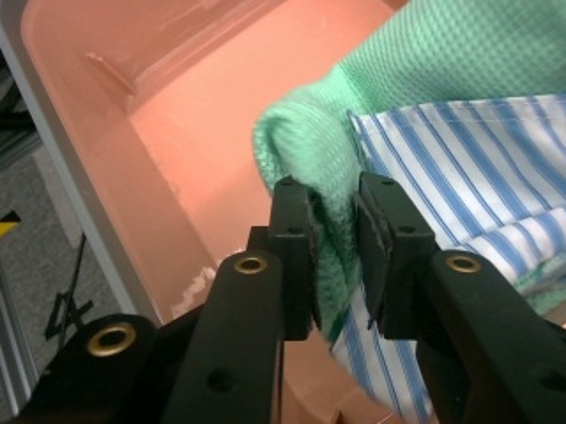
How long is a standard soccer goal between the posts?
A full-size soccer goal is 7.32 metres (8 yards) wide between the posts.

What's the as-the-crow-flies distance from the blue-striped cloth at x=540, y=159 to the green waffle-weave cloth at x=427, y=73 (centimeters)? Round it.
4 cm

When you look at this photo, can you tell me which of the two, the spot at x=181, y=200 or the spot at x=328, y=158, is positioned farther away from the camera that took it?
The spot at x=181, y=200

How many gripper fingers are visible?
Two gripper fingers are visible.

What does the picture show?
A black two-fingered gripper is pinching fabric, some green and textured and some striped blue and white, over an orange-pink plastic bin.

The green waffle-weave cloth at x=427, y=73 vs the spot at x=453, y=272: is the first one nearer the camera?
No

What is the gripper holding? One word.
Cloth

